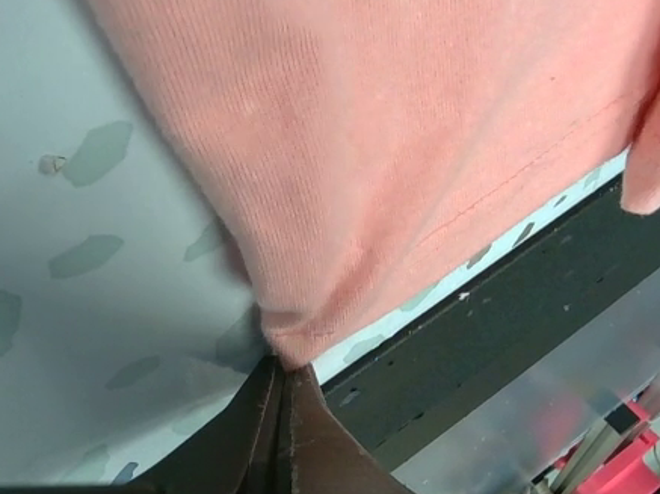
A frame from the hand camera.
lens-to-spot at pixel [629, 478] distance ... 85.0 centimetres
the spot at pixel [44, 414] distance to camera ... 11.0 centimetres
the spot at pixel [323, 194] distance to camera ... 10.2 centimetres
